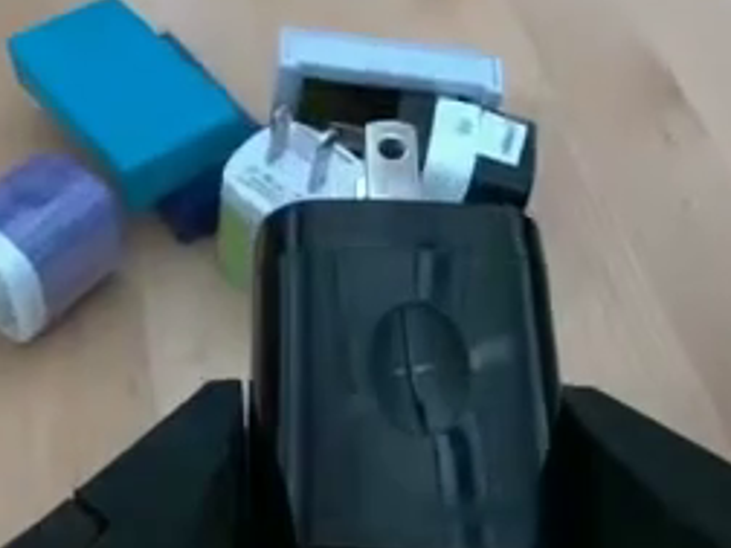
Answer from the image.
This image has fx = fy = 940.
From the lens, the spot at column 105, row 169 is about 22cm away.
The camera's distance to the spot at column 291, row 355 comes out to 9cm.
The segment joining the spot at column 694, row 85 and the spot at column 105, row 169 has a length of 20cm.
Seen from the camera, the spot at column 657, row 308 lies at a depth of 26cm.
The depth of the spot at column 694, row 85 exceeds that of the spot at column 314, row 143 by 10cm.
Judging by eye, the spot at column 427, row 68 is 25cm from the camera.
